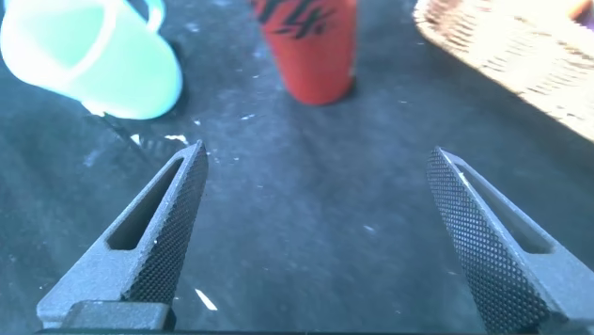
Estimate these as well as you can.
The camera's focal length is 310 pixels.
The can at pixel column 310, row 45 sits 16.3 centimetres from the camera.
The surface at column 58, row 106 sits 28.9 centimetres from the camera.
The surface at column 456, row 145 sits 22.2 centimetres from the camera.
